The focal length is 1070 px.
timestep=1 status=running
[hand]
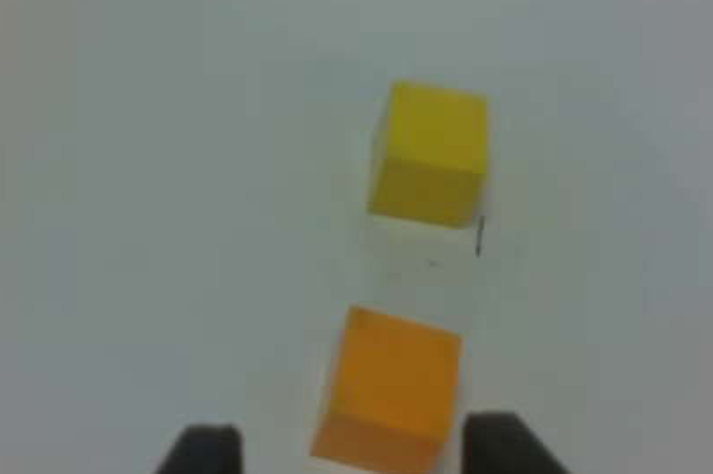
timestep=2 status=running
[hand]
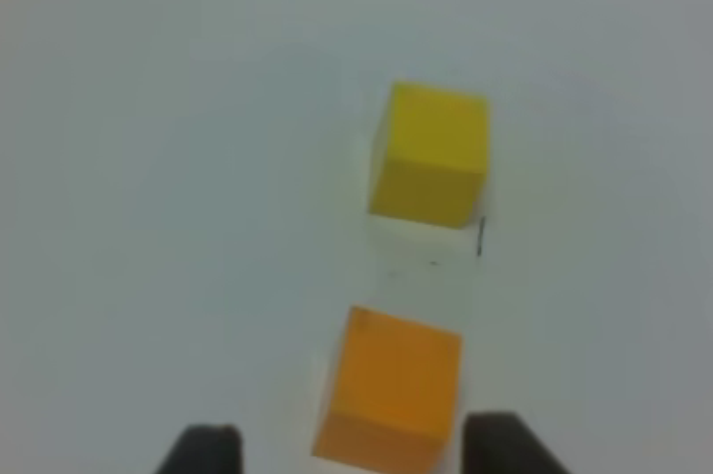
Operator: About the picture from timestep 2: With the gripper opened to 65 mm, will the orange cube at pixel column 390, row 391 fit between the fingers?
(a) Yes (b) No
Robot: (a) Yes
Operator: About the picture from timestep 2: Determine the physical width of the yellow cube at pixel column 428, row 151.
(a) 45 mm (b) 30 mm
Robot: (a) 45 mm
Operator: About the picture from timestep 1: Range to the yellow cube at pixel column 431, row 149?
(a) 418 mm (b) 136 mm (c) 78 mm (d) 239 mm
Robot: (a) 418 mm
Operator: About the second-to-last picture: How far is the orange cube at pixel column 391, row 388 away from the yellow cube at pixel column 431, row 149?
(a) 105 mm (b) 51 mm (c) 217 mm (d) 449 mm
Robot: (a) 105 mm
